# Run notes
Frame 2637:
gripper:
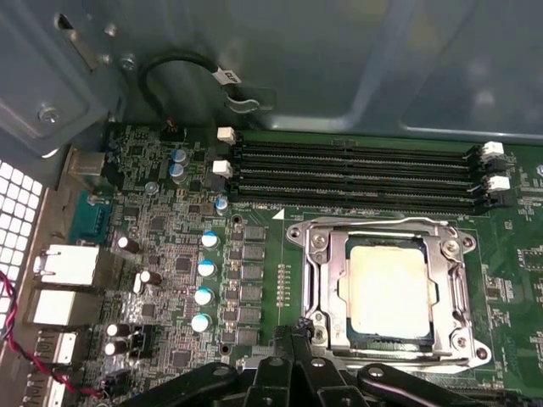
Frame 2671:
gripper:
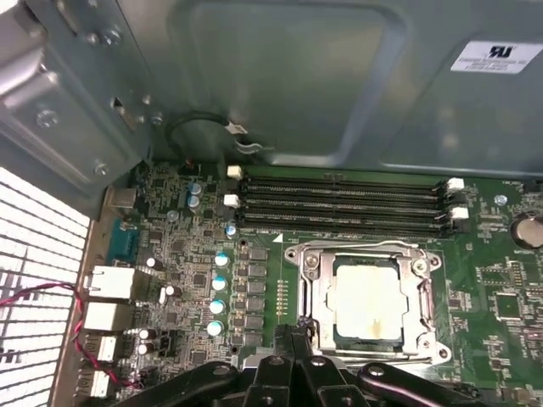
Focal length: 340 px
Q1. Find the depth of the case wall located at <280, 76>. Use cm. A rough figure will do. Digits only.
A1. 16

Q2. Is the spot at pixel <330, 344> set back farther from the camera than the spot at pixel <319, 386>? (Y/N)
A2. Y

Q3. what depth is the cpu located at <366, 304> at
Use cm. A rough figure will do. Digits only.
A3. 20

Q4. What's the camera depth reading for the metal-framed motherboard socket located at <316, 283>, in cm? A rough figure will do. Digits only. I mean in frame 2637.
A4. 17

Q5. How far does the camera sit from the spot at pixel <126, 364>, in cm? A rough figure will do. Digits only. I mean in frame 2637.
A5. 16

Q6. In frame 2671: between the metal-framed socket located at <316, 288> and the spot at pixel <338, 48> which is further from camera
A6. metal-framed socket located at <316, 288>

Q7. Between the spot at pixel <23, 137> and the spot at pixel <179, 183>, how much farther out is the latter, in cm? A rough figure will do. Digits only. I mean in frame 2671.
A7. 11

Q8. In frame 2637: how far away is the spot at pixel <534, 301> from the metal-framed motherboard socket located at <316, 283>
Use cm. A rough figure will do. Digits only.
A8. 12

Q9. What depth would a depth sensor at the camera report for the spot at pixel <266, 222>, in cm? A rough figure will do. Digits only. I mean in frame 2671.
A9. 23

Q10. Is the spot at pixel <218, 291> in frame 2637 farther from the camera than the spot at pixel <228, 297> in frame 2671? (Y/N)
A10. N

